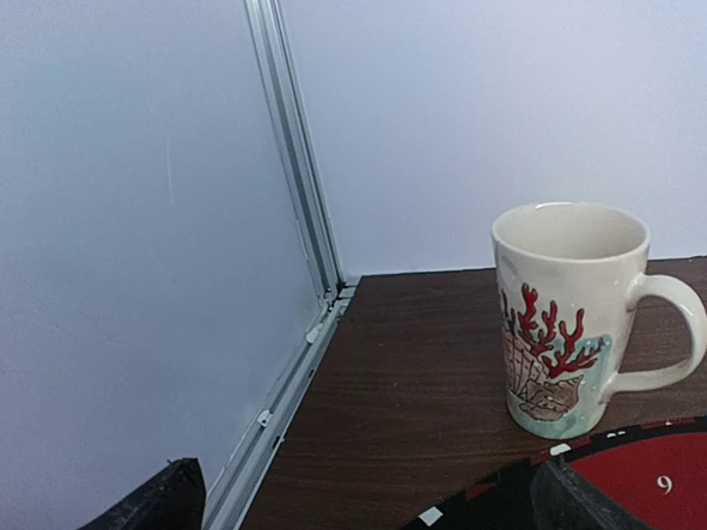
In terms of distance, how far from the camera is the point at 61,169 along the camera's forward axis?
196 millimetres

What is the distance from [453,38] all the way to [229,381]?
42.0 cm

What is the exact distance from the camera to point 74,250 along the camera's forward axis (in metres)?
0.208

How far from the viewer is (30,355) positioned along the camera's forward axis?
0.172 m

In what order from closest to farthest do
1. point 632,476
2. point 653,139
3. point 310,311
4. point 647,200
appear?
point 632,476, point 653,139, point 647,200, point 310,311

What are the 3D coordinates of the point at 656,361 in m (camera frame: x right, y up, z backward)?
(0.248, -0.077, -0.259)

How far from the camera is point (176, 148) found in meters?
0.298

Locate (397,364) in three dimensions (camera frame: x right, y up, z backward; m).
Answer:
(0.038, -0.086, -0.341)

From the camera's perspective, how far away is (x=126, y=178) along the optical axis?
0.250 metres

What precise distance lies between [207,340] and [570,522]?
1.019 feet

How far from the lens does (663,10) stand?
11.50 inches

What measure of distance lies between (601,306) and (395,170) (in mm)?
331

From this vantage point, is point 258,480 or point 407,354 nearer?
point 258,480

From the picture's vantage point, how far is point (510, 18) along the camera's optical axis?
35.7 centimetres

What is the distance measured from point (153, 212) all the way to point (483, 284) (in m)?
0.339

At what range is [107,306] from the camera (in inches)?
9.08

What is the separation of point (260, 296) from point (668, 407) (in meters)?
0.384

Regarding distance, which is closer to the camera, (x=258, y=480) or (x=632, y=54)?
(x=258, y=480)

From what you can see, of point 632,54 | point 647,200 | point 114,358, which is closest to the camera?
point 114,358

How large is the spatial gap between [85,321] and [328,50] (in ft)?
1.254

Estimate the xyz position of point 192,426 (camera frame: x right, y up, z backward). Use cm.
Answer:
(-13.3, -13.0, -29.3)

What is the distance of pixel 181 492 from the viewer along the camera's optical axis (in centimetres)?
8.1
